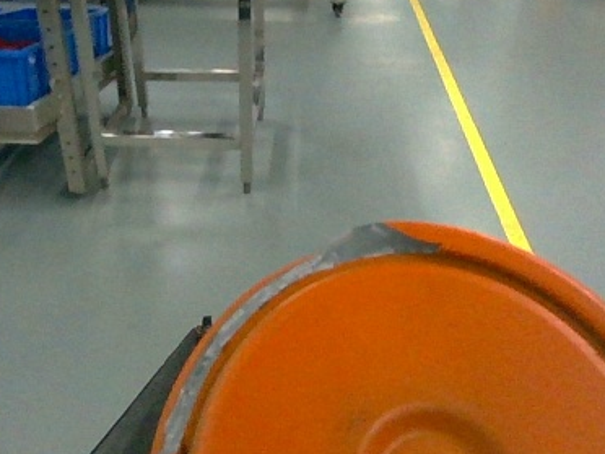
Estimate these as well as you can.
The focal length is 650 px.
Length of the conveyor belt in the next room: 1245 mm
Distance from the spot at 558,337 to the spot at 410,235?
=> 0.8 in
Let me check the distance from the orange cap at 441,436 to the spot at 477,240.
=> 0.9 in
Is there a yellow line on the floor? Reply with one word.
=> Yes
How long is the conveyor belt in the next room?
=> 1245 mm
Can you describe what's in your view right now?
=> A large round orange object with a grey strip along its rim fills the lower right, with a smooth grey floor, a yellow line, metal frames and blue bins beyond it.
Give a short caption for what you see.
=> Orange round object above a grey floor
